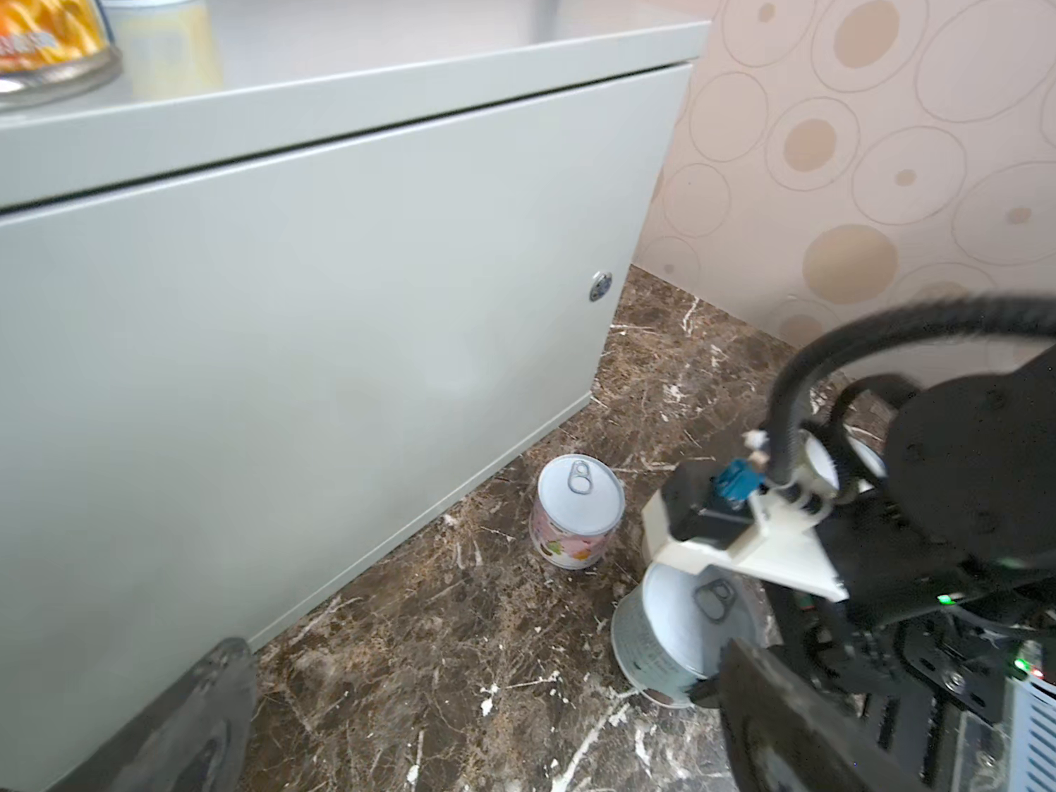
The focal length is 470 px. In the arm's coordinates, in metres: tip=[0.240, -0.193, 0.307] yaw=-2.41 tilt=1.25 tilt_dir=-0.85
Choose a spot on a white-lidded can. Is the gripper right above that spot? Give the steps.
White-lidded can: pixel (674, 621)
Spot straight below the gripper: below the image
Gap right in the image ~ 0.132 m
Gap up in the image ~ 0.082 m
Image right, in the arm's axes = (cos(yaw), sin(yaw)) = (cos(-2.41), sin(-2.41)) = (-0.744, -0.668)
Image up, in the arm's axes = (-sin(yaw), cos(yaw)) = (0.668, -0.744)
Move = gap right * image right + gap up * image up = 0.132 * (-0.744, -0.668) + 0.082 * (0.668, -0.744) = (-0.043, -0.149) m
Target = tip + move = (0.240, -0.193) + (-0.043, -0.149) = (0.197, -0.342) m
Length of the move = sqrt((-0.043)**2 + (-0.149)**2) = 0.155 m
Lined up (within 0.02 m)? 0.155 >= 0.02, so no
